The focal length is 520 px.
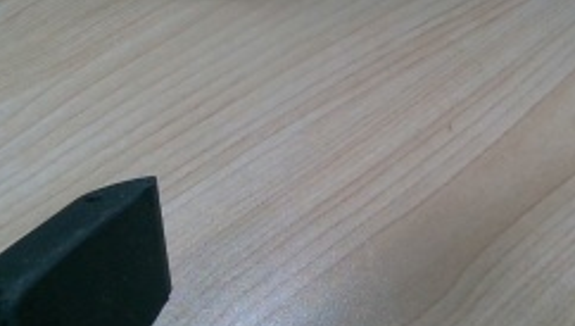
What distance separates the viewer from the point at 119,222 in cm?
8.5

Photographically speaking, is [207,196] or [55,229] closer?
[55,229]

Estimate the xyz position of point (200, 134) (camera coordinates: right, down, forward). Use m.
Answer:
(-0.033, -0.011, 0.210)

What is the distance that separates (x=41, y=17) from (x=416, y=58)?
190 mm

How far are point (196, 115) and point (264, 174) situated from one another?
0.044 m

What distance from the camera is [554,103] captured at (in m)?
0.187

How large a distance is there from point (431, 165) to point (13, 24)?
22.2cm

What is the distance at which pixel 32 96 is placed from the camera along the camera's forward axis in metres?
0.240

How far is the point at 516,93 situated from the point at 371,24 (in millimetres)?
74

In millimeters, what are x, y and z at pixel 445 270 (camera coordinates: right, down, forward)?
(50, 34, 156)

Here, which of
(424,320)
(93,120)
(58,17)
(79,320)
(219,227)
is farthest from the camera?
(58,17)

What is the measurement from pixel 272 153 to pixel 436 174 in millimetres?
62

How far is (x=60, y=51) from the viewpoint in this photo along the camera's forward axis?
0.844 ft

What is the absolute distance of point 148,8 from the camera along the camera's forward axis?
0.878 feet

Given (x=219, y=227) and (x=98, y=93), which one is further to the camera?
(x=98, y=93)

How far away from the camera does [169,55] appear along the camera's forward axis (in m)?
0.242

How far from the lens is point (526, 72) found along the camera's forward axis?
0.199 metres

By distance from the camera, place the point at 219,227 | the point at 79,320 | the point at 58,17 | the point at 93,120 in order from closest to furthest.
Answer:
the point at 79,320, the point at 219,227, the point at 93,120, the point at 58,17

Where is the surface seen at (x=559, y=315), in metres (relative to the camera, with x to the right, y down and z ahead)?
(0.080, 0.045, 0.141)

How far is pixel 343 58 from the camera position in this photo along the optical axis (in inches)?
8.76

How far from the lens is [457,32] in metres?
0.220

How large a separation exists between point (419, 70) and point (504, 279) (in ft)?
0.315

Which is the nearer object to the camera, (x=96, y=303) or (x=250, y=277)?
(x=96, y=303)
